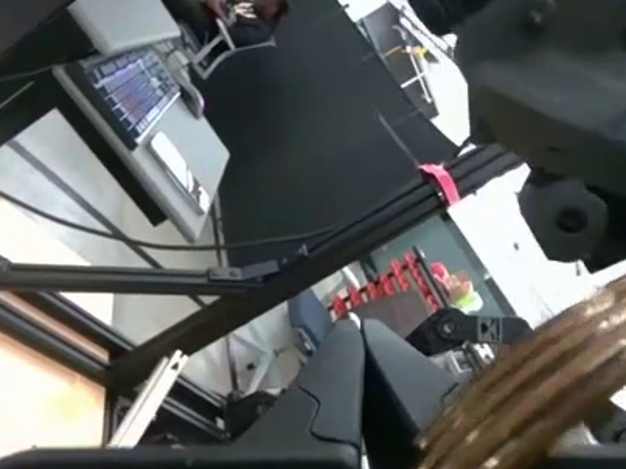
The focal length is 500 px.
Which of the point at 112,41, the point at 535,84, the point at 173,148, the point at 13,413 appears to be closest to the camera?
the point at 535,84

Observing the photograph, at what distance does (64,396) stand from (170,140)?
1.973 ft

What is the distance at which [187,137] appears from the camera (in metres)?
1.14

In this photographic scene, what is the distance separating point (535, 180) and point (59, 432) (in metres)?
0.53

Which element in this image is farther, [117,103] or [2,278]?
[117,103]

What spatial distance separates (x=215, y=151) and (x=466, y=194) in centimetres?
86.1

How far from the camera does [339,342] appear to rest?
9.0 cm

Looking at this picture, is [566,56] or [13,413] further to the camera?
[13,413]

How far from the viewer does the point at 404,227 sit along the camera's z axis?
569mm

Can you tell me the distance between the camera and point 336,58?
292.4 centimetres

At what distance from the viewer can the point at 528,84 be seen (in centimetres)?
9.6

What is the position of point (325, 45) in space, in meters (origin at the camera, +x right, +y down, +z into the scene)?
(0.072, -1.089, 2.952)

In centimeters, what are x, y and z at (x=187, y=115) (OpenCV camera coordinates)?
(-30.3, -28.6, 122.6)

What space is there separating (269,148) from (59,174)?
1140 millimetres

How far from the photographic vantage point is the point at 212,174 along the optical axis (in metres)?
1.17

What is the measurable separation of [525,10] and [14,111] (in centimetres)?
94.8

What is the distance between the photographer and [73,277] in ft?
1.61

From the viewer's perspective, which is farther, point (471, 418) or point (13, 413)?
point (13, 413)

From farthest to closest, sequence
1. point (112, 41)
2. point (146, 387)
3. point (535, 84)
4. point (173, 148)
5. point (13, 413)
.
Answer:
point (173, 148)
point (112, 41)
point (146, 387)
point (13, 413)
point (535, 84)

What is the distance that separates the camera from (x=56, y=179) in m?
2.16

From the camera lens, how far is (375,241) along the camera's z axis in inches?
22.52

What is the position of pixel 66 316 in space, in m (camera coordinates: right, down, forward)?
(-0.283, 0.094, 0.570)

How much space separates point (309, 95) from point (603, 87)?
293.2cm
